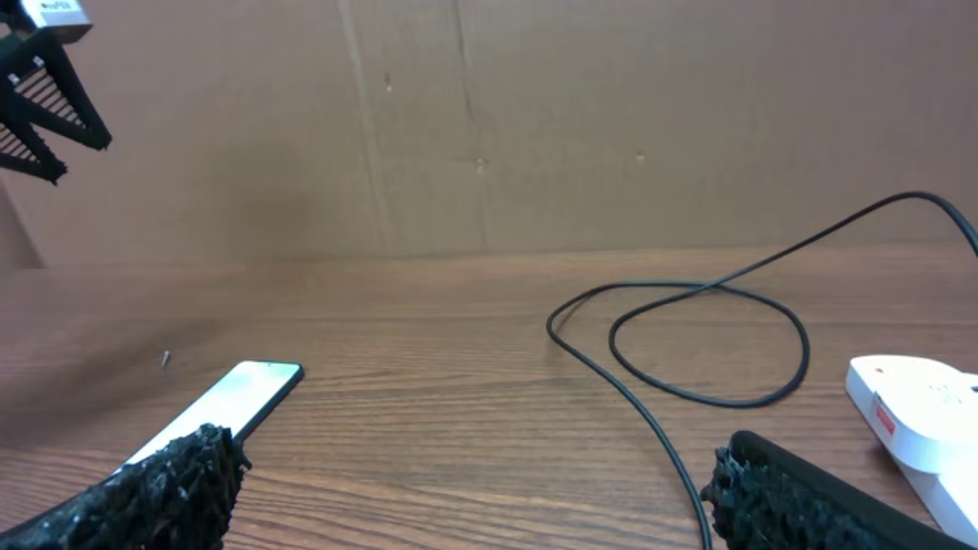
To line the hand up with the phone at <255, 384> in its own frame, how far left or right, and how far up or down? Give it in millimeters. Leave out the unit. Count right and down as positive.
(-206, 202)
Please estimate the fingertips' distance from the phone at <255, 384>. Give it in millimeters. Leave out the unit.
405
